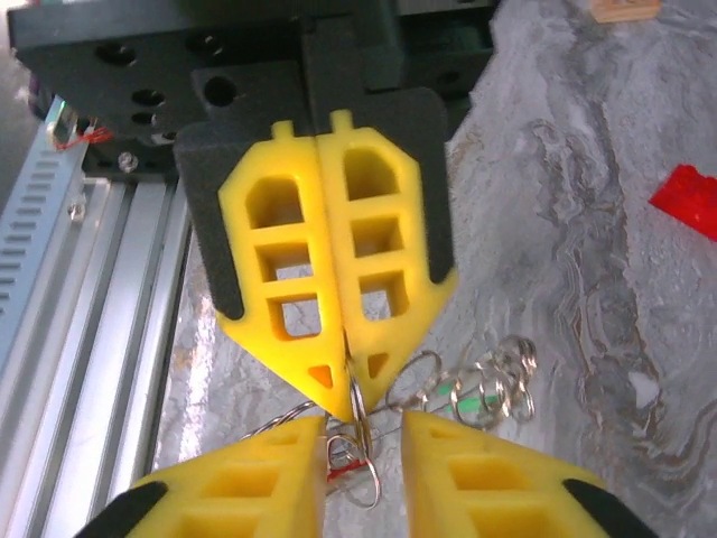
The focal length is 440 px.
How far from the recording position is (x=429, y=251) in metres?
0.091

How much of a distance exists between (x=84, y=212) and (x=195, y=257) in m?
0.091

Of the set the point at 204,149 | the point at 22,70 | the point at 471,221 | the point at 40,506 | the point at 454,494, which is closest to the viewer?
the point at 454,494

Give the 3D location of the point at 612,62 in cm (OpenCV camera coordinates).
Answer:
(23.7, -19.5, 40.7)

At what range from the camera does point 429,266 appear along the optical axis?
9.2 cm

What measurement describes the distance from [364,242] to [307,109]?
0.030 m

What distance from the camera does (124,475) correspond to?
0.776 ft

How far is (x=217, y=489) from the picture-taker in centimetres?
7.1

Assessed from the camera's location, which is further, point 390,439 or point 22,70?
point 22,70

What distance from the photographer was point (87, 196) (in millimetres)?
317

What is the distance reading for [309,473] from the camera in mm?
76

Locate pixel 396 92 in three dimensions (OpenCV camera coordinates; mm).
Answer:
(7, -34, 84)

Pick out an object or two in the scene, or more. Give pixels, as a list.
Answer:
- short beaded chain (501, 373)

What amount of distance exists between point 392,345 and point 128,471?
21.8 centimetres

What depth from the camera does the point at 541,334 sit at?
0.924ft

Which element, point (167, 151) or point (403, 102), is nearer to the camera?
point (403, 102)

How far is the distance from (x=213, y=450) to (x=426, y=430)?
201mm

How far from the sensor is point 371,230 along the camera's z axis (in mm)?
92
